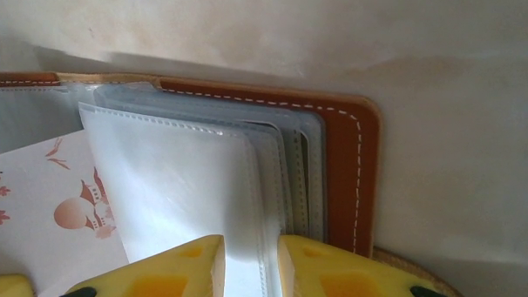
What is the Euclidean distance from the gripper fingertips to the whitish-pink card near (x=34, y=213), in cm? 7.1 cm
